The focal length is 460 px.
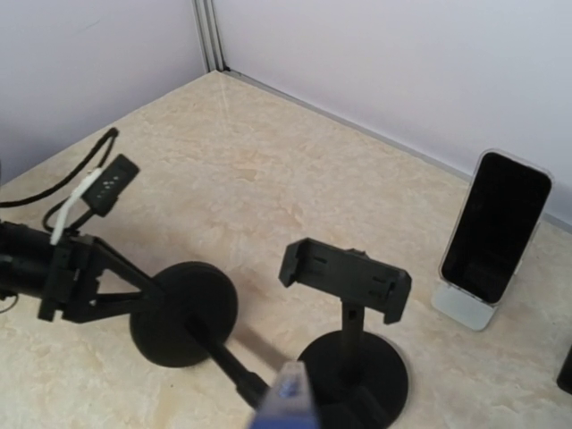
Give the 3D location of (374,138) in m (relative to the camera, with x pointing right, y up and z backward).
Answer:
(0.150, 0.123, -0.718)

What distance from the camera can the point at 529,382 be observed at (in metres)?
0.404

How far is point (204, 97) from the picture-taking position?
86.8 cm

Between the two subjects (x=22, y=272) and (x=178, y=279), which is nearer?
(x=22, y=272)

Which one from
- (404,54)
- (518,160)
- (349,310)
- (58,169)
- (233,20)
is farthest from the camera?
(233,20)

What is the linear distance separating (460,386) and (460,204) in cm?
26.4

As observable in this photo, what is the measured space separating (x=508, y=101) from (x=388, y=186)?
0.200m

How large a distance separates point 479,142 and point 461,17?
178 millimetres

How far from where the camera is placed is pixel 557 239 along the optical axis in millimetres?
529

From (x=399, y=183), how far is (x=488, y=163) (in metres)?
0.231

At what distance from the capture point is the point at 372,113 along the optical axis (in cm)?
74.3

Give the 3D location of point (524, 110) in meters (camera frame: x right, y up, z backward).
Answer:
(0.310, 0.133, -0.534)

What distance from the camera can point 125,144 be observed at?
0.779 m

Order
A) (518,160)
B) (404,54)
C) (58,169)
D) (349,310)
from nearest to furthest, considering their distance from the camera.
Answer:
(349,310)
(518,160)
(404,54)
(58,169)

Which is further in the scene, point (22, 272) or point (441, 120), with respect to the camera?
point (441, 120)

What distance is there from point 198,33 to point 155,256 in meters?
0.580

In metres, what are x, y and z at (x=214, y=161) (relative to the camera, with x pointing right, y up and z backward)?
(-0.105, 0.084, -0.712)

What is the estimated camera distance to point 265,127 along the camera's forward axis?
0.769m

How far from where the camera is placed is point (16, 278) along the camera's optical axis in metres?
0.333

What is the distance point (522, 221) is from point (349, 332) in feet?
0.642

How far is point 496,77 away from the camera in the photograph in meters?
0.539

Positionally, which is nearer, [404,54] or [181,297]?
[181,297]

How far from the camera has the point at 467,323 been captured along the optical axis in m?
0.456
